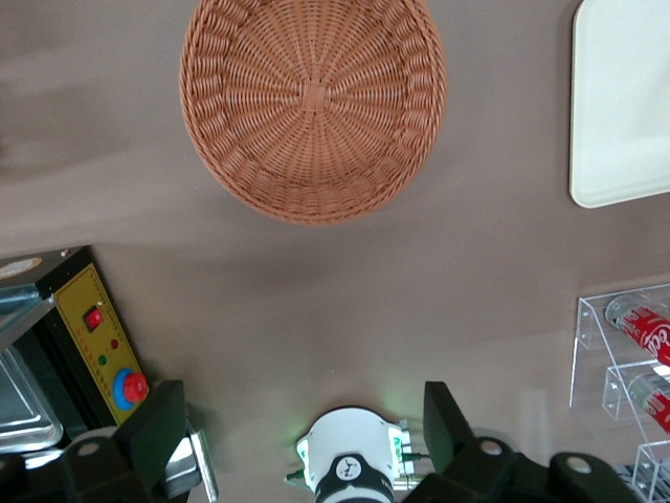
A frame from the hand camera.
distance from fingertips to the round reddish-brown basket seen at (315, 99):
402 mm.
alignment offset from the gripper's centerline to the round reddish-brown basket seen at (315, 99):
Left: 12 mm, then up: 185 mm.
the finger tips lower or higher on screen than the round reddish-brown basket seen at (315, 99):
Lower.
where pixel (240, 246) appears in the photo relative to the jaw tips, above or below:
Above.
